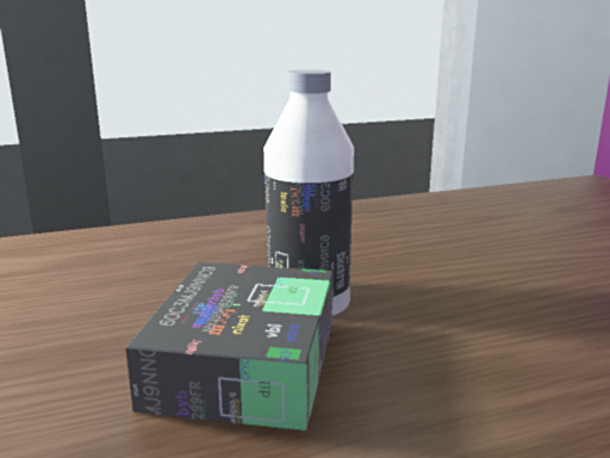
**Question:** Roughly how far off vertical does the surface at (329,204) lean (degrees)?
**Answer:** About 0 degrees

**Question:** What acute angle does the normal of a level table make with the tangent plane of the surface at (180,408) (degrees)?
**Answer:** About 0 degrees

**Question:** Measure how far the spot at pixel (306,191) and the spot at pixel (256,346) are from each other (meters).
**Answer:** About 0.125 meters

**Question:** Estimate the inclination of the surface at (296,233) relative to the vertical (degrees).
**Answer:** About 0 degrees

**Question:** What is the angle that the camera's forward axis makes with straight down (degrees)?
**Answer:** About 70 degrees

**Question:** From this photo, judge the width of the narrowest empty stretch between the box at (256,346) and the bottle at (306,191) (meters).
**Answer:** About 0.005 meters

